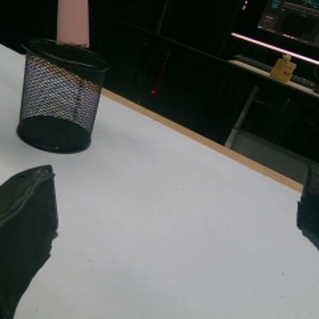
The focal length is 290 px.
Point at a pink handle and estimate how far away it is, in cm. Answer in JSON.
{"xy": [73, 21], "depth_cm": 25.0}
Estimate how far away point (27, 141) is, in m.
0.305
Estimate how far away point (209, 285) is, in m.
0.214
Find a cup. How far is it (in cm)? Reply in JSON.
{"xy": [59, 100], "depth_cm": 28.2}
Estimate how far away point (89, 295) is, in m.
0.176
